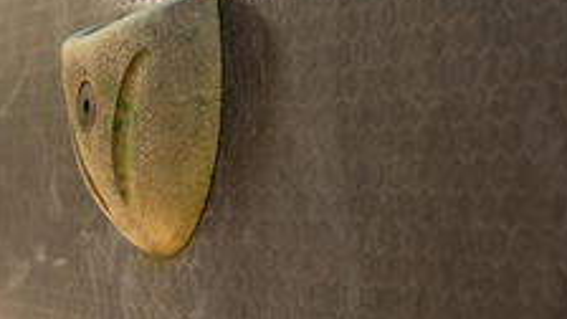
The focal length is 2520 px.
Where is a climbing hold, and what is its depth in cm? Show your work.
Pixel: (148, 117)
Edge pixels: (145, 251), (150, 8)
Size in pixels = sqrt((150 - 145)**2 + (251 - 8)**2) = 243 px
Physical size ~ 10.5 cm
Distance = focal length * physical size / size in pixels = 2520 * 10.5 / 243 = 108.9 cm
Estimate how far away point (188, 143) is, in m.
1.074
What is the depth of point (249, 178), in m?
1.052
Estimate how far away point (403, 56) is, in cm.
94.3
